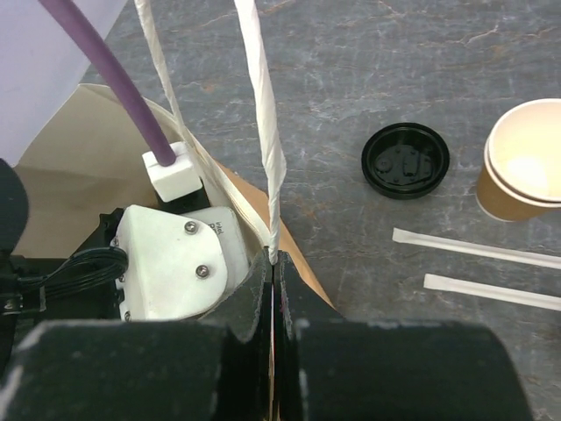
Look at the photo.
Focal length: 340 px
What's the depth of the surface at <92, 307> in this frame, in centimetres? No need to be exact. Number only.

17

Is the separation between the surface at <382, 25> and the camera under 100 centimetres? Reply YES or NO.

YES

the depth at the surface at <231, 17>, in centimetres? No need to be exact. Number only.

55

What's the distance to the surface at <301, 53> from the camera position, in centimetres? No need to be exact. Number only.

49

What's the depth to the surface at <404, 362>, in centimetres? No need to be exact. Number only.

3

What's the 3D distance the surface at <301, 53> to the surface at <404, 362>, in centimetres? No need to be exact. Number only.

52

